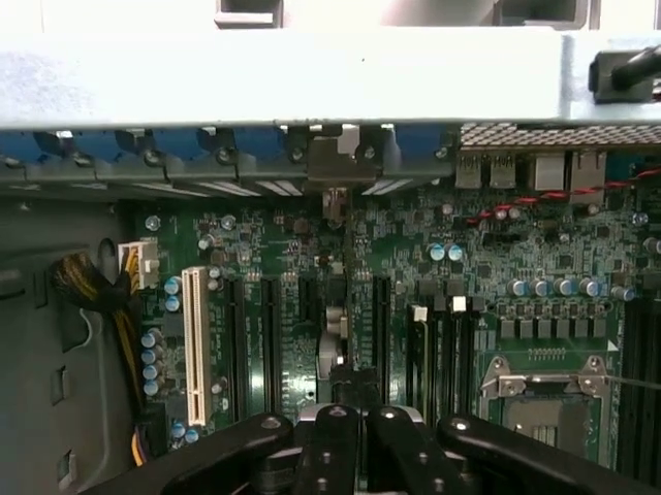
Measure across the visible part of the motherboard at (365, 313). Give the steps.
Real span ≈ 27.3 cm
Opposite edges: (143, 304), (622, 324)
Span in pixels = sqrt((622 - 143)^2 + (324 - 304)^2) = 479 px
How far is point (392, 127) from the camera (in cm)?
11.2
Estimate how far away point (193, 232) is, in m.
0.226
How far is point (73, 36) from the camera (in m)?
0.072
